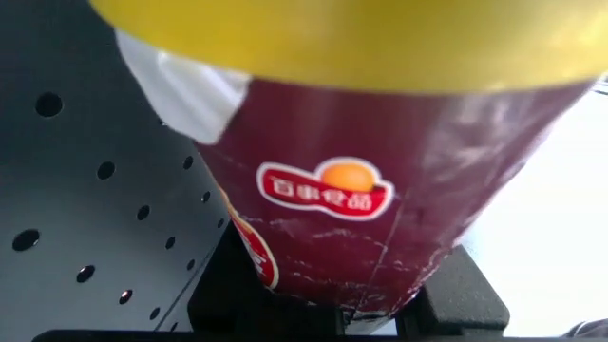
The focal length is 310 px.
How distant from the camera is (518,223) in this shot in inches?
9.62

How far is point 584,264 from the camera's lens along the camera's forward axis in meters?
0.225

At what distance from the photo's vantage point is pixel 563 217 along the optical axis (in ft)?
0.815

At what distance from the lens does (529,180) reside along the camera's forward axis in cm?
27.1

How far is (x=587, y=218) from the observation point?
248 millimetres

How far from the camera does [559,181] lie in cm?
27.0

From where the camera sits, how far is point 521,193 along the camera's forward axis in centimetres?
26.1

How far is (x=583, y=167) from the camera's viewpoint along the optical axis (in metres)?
0.280
